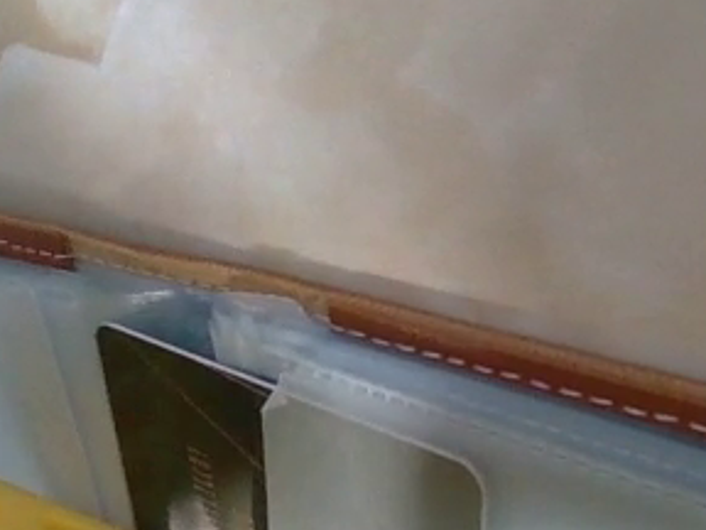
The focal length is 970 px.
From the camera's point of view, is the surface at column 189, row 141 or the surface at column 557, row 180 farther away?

The surface at column 189, row 141 is the farther one.

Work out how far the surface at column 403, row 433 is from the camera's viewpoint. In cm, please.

Its depth is about 9.2 cm.

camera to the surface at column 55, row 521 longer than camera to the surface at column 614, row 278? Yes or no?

Yes

